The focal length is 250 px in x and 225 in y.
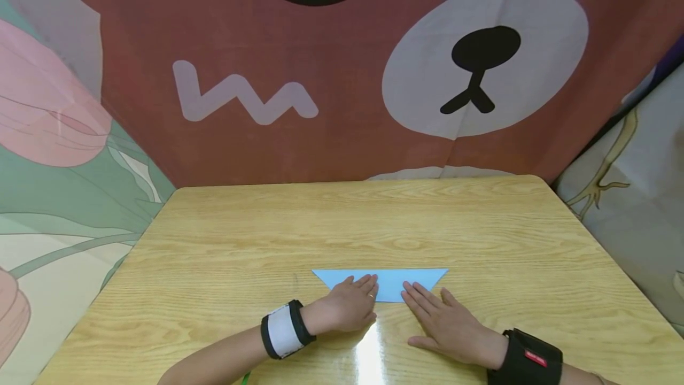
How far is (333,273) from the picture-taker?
497mm

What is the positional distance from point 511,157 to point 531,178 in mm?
110

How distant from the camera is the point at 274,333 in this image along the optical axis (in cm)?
31.9

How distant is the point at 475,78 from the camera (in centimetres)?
45.4

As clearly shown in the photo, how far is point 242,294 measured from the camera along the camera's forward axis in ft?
1.575

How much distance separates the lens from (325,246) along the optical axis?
0.549 m

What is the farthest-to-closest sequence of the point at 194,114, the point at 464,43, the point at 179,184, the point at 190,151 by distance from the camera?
1. the point at 179,184
2. the point at 190,151
3. the point at 194,114
4. the point at 464,43

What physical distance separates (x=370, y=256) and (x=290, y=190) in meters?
0.301

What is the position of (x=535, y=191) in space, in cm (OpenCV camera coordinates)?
(48.1, -0.2, 62.1)

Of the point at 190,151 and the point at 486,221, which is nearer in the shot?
the point at 486,221

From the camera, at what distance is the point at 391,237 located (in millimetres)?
555

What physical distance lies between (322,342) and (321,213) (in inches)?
11.88

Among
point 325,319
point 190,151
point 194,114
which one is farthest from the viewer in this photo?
point 190,151

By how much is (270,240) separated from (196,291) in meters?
0.173

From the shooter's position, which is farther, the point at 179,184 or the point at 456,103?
the point at 179,184

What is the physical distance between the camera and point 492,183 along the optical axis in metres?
0.654

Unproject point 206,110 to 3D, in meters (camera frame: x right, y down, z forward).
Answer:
(-0.281, -0.193, 0.534)

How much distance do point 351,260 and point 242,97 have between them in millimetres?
425

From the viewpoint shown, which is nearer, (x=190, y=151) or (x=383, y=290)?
(x=383, y=290)

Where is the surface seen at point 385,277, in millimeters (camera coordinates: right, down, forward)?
(88, 182, 484)

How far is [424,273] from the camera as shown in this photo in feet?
1.589

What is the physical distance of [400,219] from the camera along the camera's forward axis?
0.592 meters

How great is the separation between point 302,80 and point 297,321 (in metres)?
0.438
